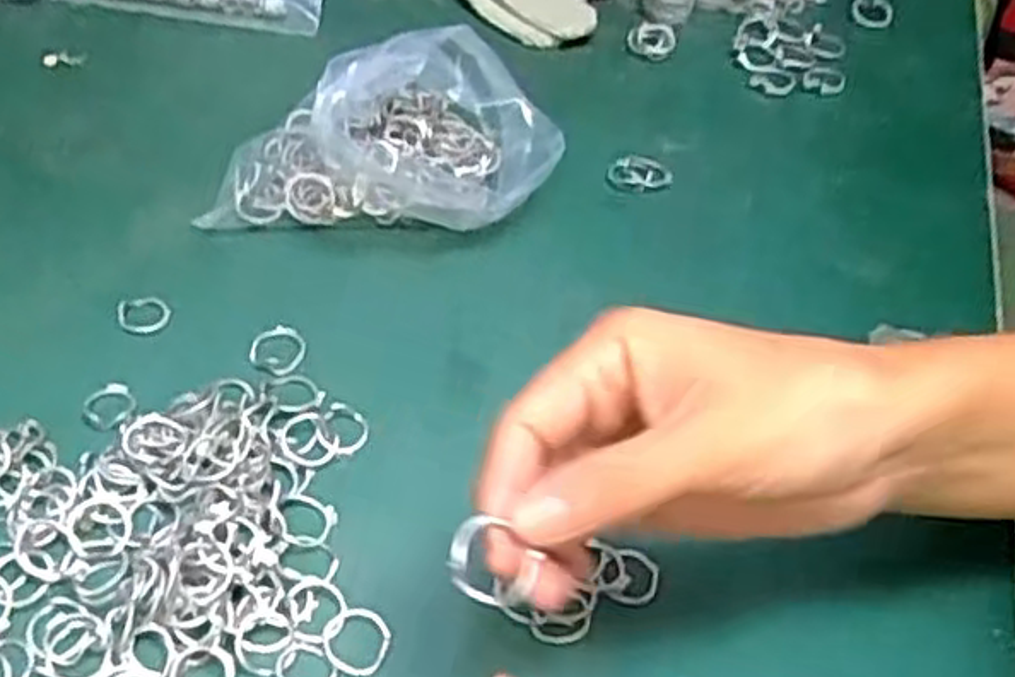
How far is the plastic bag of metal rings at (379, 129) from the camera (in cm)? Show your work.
Edges: (234, 152), (563, 154)
Real span ~ 14.2 cm
Apparent span = sqrt((563 - 234)**2 + (154 - 152)**2) = 329 px
Focal length ~ 1080 px
Depth = focal length * real span / apparent span = 1080 * 14.2 / 329 = 46.6 cm
